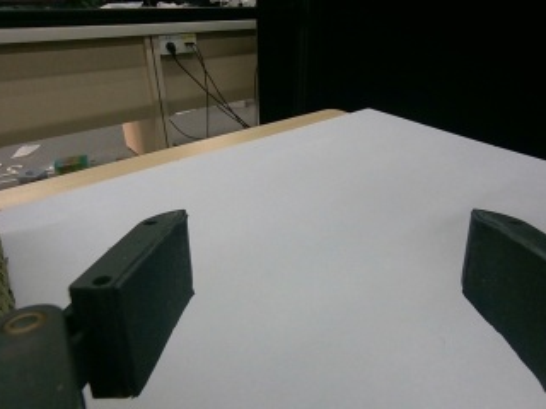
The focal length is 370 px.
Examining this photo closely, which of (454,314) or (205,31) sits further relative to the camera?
(205,31)

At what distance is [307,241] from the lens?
351 millimetres

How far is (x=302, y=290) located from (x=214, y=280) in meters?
0.073

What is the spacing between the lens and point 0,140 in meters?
1.479

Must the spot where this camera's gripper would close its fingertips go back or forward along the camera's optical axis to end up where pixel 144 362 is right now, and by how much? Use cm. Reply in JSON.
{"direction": "back", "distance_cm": 3.7}

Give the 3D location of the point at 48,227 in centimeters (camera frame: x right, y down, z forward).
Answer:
(-21.7, 2.2, 37.3)

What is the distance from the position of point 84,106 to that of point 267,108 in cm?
75.9

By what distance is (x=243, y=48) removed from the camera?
5.960 ft

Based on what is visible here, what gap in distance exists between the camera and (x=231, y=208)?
403 mm

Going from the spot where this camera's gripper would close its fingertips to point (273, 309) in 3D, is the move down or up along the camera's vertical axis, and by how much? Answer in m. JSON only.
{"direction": "down", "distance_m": 0.071}

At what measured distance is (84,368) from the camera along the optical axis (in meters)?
0.069

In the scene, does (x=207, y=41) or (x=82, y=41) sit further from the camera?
(x=207, y=41)

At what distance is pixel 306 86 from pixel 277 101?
166mm

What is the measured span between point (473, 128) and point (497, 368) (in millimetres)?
940

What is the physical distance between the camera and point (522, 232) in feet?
0.265

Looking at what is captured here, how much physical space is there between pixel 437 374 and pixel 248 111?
6.418 feet

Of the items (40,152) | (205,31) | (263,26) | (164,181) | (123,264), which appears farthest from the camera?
(40,152)

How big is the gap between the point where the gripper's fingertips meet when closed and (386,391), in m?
0.157

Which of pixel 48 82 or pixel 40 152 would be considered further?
pixel 40 152

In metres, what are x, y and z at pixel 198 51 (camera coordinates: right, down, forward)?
(-0.335, -0.697, 1.711)

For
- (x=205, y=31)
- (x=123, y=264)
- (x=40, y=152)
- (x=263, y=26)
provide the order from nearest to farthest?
(x=123, y=264) < (x=263, y=26) < (x=205, y=31) < (x=40, y=152)

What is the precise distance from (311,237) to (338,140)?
265 millimetres

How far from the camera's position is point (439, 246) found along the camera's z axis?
13.43 inches

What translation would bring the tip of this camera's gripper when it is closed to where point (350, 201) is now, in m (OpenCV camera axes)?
(0.071, -0.010, 0.301)

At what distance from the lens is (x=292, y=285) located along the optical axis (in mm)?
298

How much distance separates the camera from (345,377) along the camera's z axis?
226mm

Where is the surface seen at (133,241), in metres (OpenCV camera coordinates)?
(-0.030, 0.008, 0.082)
